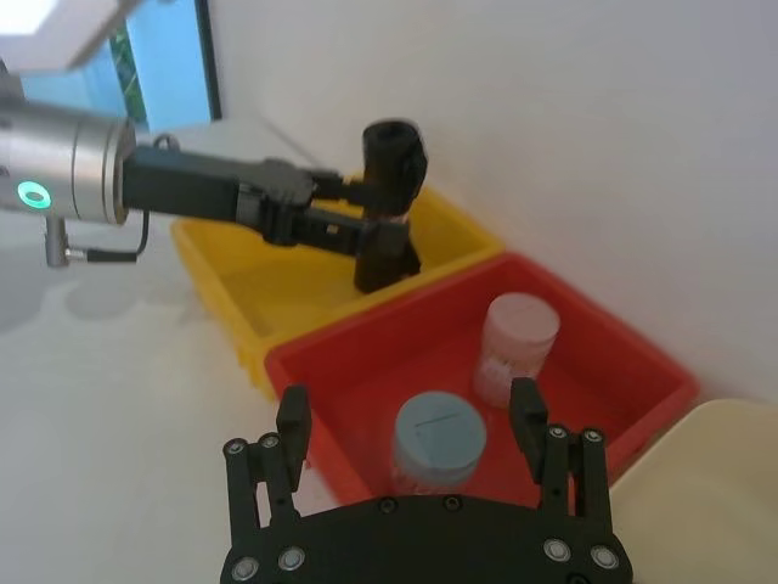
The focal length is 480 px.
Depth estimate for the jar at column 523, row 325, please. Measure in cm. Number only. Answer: 32.7
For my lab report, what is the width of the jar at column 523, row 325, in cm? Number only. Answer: 4.3
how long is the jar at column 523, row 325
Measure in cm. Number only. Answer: 8.7
